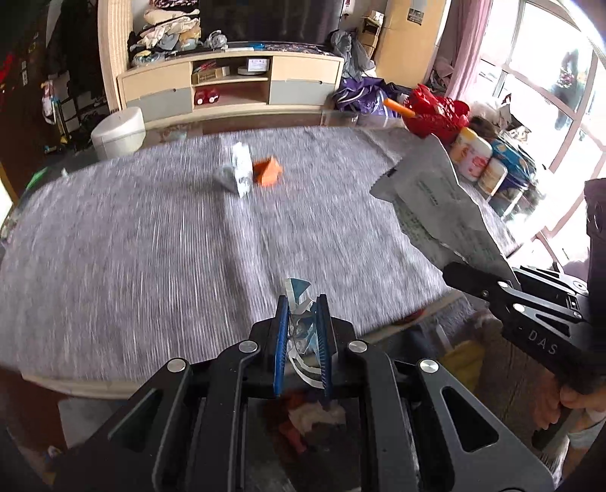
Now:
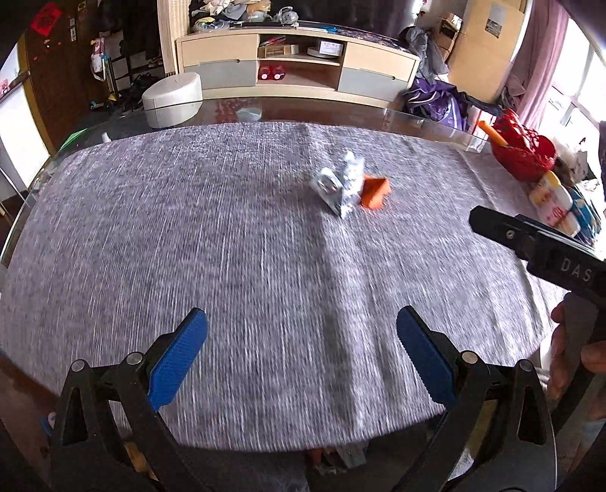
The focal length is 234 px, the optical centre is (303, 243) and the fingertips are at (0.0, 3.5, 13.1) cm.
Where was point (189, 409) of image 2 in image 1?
[131, 350]
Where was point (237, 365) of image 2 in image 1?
[163, 308]
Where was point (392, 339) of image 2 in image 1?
[284, 276]
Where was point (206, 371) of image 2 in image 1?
[142, 317]
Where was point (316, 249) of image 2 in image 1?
[219, 219]
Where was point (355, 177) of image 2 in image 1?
[241, 161]
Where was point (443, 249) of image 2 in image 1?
[336, 206]
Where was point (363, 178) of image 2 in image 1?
[253, 163]
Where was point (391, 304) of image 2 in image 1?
[282, 249]
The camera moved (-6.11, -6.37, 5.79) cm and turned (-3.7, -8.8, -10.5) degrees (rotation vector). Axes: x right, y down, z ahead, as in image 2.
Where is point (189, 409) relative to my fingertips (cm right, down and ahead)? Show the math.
Match in image 1: (131, 350)
Lens distortion: too large to triangulate
Estimated depth ≈ 12.4 cm
Right of the camera ≈ -8.4 cm
Down from the camera ≈ 12.2 cm
Offset = (right, down, depth) - fingertips = (-8.4, 12.2, 12.4) - (0.0, 3.5, 13.1) = (-8.4, 8.7, -0.7) cm
Between the fingers? no
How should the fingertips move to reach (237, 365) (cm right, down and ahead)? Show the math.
Match in image 1: (163, 308)
Lens distortion: too large to triangulate
Estimated depth ≈ 14.9 cm
Right of the camera ≈ -4.9 cm
Down from the camera ≈ 8.9 cm
Offset = (right, down, depth) - fingertips = (-4.9, 8.9, 14.9) - (0.0, 3.5, 13.1) = (-4.9, 5.4, 1.8) cm
Between the fingers? no
